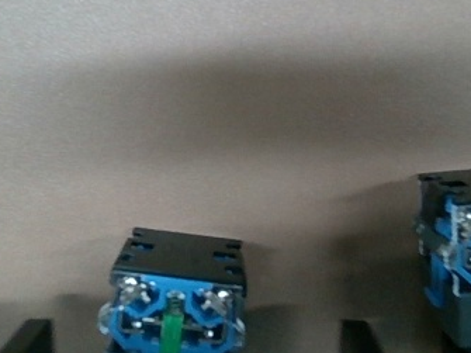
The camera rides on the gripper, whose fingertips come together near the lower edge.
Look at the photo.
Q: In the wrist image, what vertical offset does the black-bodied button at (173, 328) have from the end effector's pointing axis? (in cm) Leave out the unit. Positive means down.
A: -1.5
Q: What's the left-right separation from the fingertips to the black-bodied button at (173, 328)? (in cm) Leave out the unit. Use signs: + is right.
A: -0.4
